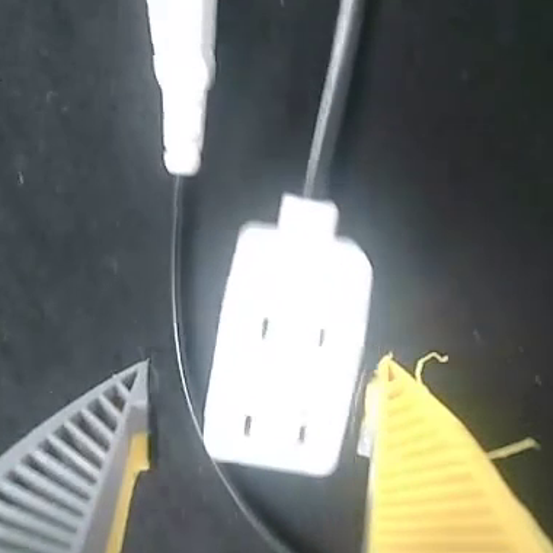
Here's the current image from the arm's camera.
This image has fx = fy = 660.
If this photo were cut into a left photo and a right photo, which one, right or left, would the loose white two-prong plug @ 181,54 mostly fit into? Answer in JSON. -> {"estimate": "left"}
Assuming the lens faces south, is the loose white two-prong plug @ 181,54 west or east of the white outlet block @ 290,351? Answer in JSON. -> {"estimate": "east"}
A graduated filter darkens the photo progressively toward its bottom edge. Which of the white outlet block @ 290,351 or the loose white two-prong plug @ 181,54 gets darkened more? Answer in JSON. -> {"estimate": "the white outlet block"}
